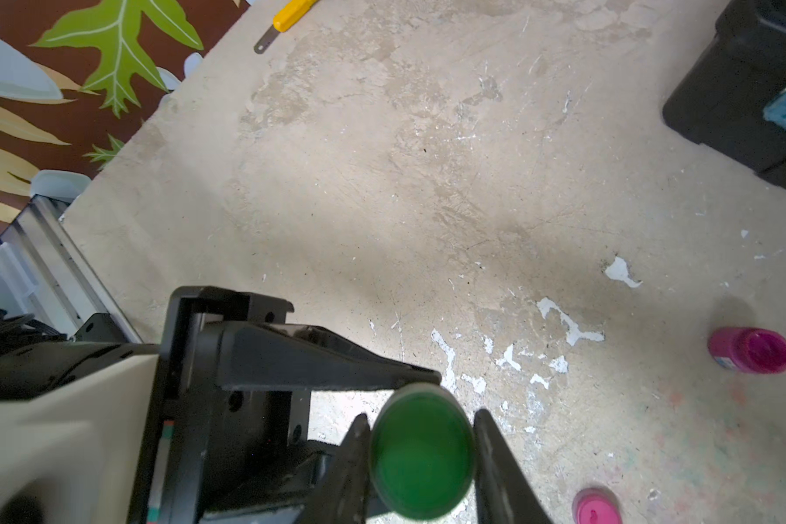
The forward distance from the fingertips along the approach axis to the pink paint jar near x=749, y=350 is 11.1 cm.
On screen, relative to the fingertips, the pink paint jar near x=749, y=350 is higher.
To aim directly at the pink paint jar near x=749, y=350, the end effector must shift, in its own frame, down.
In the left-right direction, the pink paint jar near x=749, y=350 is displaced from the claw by 25.2 cm to the right.
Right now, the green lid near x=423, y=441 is 0.7 cm from the gripper tips.
